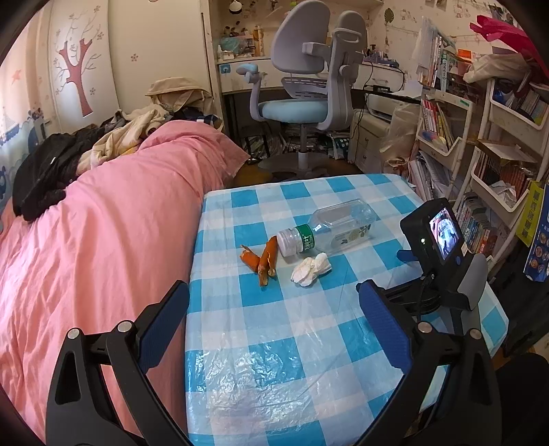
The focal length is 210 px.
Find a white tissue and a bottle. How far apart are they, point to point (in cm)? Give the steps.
White tissue: at (304, 274), depth ≈ 27.2 cm
Bottle: at (338, 226), depth ≈ 29.7 cm
Difference in the image plane ≈ 8.3 cm
Depth difference = 29.7 - 27.2 = 2.5 cm
Distance = sqrt(difference in the image plane^2 + depth difference^2) = sqrt(8.3^2 + 2.5^2) = 8.7 cm
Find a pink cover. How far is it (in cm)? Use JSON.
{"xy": [103, 254], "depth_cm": 26.1}
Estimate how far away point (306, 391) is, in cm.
17.0
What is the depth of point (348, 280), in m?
0.280
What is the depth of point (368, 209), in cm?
31.5
